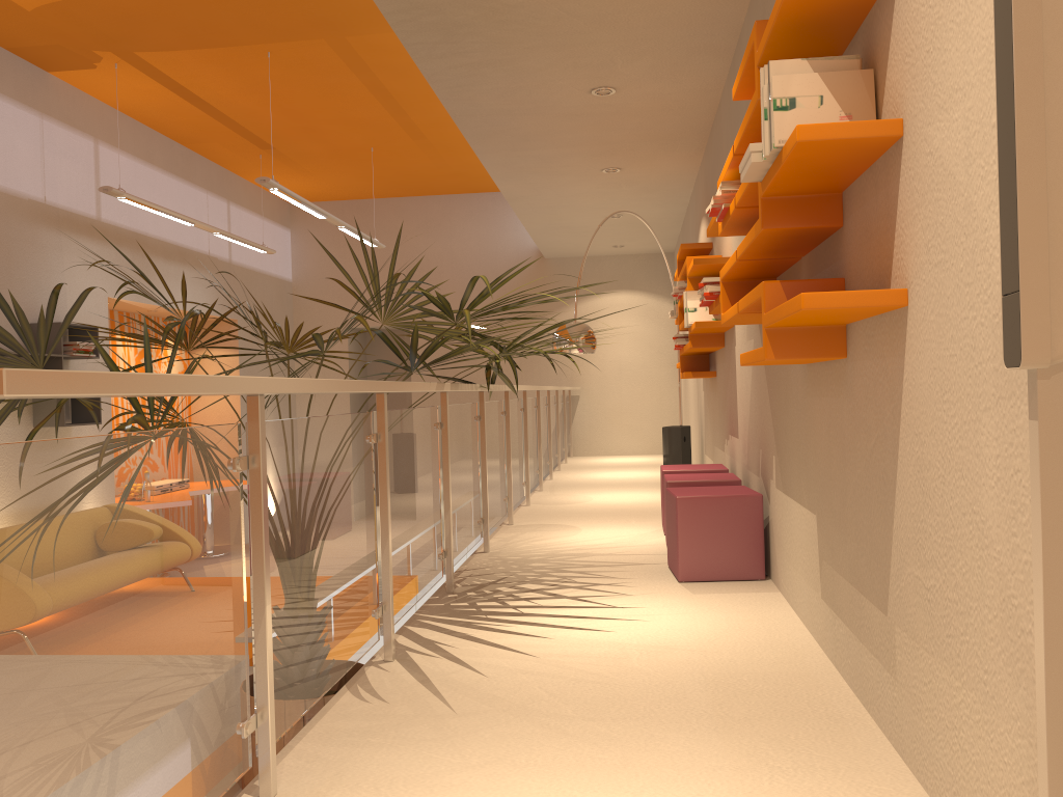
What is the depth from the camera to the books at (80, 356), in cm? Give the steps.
Edge pixels: (64, 358), (97, 355)
Physical size across the view ≈ 25.7 cm
Size in the image = √((97 − 64)² + (358 − 355)²) = 33 px
Focal length ≈ 920 px
Depth = focal length × physical size ÷ size in the image = 920 × 25.7 ÷ 33 = 716.5 cm
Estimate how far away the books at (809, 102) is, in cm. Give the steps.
Edge pixels: (761, 107), (872, 107)
Physical size across the view ≈ 26.1 cm
Size in the image = 872 − 761 = 111 px
Depth = focal length × physical size ÷ size in the image = 920 × 26.1 ÷ 111 = 216.3 cm
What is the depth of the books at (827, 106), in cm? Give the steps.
Edge pixels: (769, 108), (876, 108)
Physical size across the view ≈ 24.6 cm
Size in the image = 876 − 769 = 107 px
Depth = focal length × physical size ÷ size in the image = 920 × 24.6 ÷ 107 = 211.5 cm
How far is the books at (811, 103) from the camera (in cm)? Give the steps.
Edge pixels: (761, 106), (875, 106)
Physical size across the view ≈ 27.7 cm
Size in the image = 875 − 761 = 114 px
Depth = focal length × physical size ÷ size in the image = 920 × 27.7 ÷ 114 = 223.5 cm
